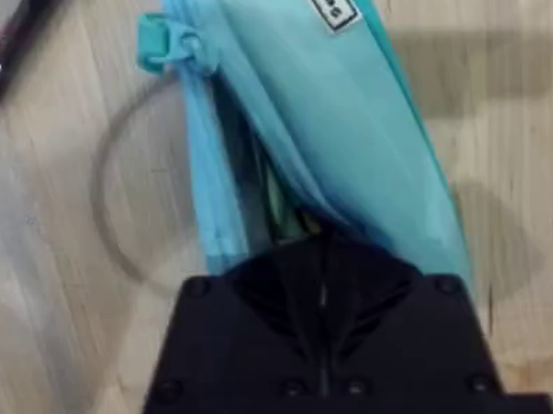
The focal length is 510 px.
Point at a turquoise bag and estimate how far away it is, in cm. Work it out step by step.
Position in the image: (311, 151)
Endpoints: (191, 170), (410, 95)
Size in pixels = sqrt((410 - 191)**2 + (170 - 95)**2) = 231 px
True size ~ 8.7 cm
Distance = focal length * true size / size in pixels = 510 * 8.7 / 231 = 19.2 cm
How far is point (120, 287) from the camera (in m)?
0.272
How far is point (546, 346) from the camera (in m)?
0.285
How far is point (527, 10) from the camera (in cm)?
23.3
